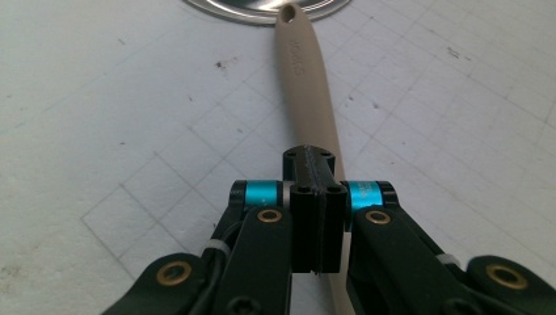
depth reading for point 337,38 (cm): 17.7
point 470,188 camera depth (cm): 13.9
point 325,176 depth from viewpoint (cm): 8.3
